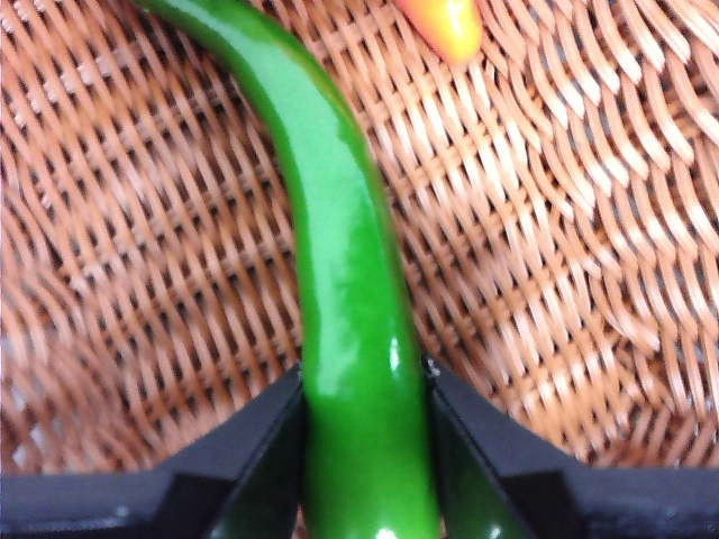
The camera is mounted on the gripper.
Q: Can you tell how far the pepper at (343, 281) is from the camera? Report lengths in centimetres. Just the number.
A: 10.8
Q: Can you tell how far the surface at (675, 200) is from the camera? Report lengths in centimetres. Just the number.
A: 13.6
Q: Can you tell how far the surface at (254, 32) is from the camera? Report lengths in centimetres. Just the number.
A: 12.3
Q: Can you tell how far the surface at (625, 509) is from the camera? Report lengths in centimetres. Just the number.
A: 6.0
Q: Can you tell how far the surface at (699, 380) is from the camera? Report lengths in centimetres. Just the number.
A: 14.1
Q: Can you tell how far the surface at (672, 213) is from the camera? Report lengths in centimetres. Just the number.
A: 13.6
